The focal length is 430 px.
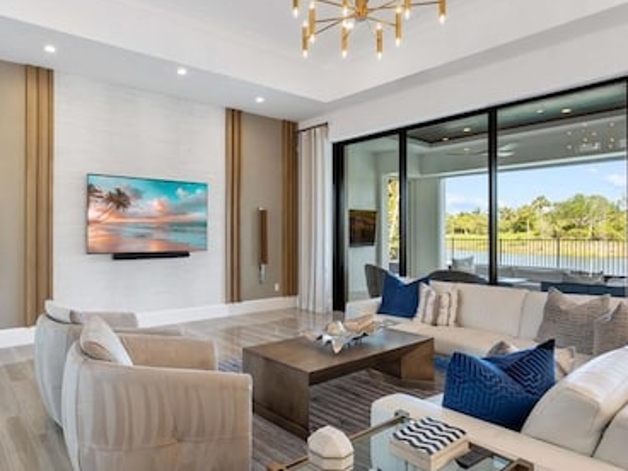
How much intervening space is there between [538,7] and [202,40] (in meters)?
3.26

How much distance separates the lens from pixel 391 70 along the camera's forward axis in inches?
217

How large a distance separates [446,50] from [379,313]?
115 inches

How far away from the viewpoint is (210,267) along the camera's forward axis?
6.10 metres

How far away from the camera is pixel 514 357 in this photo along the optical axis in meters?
1.87

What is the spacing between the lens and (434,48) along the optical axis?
16.7 ft

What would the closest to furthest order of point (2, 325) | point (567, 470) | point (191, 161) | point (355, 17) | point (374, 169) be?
point (567, 470) → point (355, 17) → point (2, 325) → point (191, 161) → point (374, 169)

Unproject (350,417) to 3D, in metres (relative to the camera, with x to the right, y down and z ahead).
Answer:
(0.21, 1.23, 3.01)

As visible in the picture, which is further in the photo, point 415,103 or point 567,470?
point 415,103

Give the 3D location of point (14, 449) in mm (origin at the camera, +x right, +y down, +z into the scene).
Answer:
(-1721, 1233, 2182)

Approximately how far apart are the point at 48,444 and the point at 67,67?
156 inches

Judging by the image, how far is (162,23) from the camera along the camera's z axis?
4.30 meters

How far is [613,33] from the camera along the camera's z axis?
14.5 feet

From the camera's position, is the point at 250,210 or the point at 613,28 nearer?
the point at 613,28

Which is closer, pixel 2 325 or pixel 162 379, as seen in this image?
pixel 162 379

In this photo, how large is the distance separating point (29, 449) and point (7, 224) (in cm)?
288

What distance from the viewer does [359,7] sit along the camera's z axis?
282cm

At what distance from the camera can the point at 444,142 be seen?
6106mm

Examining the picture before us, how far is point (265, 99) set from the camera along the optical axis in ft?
19.4

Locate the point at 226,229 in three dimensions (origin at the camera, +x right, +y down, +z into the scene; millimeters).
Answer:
(-1362, -93, 6272)

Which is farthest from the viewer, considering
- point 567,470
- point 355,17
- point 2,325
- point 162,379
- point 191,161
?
point 191,161

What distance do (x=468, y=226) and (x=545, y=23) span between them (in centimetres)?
229

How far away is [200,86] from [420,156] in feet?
10.3
